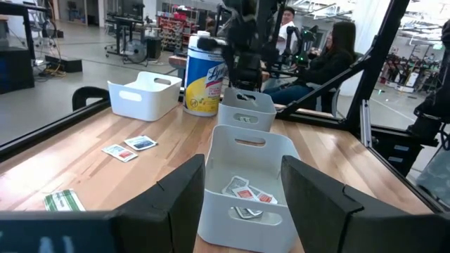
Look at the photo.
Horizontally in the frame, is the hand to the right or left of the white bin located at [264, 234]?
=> left
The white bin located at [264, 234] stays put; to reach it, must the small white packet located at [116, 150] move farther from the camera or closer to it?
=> closer
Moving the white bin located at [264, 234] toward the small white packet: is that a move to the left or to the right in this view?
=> left
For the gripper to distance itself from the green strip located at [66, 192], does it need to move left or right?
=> right
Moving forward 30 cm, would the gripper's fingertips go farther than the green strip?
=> yes
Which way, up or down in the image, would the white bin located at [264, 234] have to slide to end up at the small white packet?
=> up
